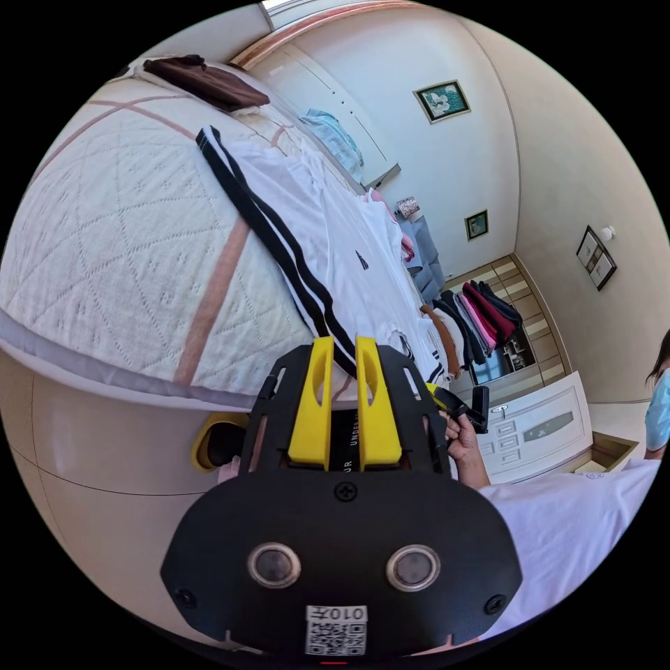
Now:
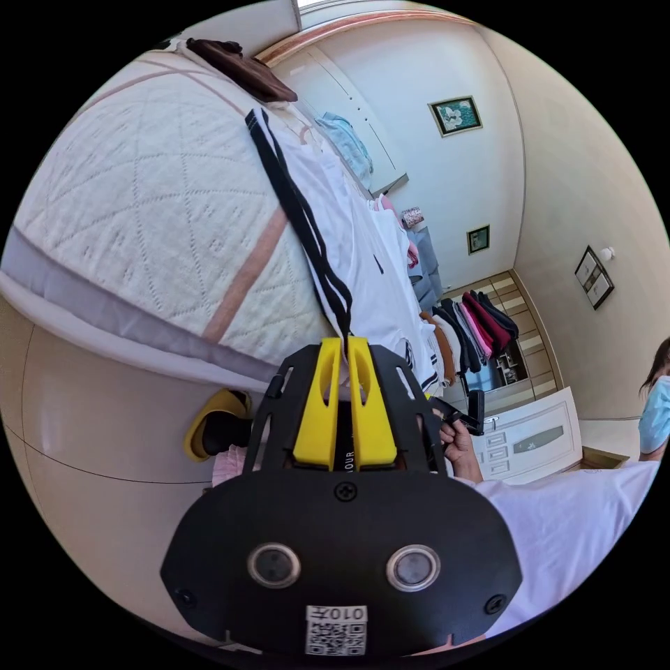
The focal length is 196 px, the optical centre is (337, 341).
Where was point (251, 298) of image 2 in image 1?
[213, 341]
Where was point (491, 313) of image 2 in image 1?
[493, 303]
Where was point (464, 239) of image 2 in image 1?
[462, 226]
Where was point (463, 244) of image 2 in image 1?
[461, 231]
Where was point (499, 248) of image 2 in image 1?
[498, 233]
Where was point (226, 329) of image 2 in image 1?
[194, 373]
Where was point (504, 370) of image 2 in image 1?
[512, 357]
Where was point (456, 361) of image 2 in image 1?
[460, 355]
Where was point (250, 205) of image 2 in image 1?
[196, 246]
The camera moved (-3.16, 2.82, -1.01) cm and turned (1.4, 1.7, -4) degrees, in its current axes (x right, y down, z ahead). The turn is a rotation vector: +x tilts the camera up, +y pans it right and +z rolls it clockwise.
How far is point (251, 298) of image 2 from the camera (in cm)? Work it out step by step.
Match in image 1: (213, 341)
Lens distortion: too large to triangulate
Depth by eye ≈ 13.5 cm
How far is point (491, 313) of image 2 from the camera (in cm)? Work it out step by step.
Match in image 1: (493, 303)
Lens distortion: too large to triangulate
Depth by eye ≈ 83.9 cm
